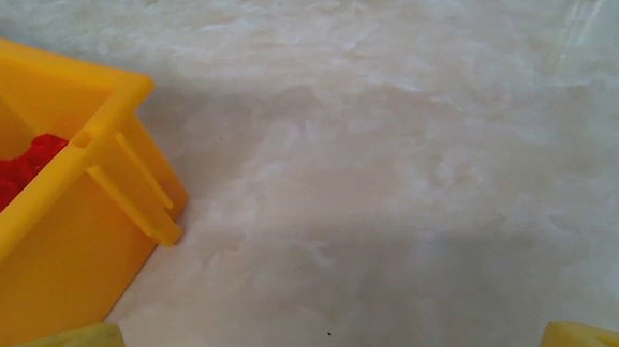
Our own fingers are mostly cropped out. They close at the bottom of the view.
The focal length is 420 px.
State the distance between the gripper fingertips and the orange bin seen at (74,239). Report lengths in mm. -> 112 millimeters
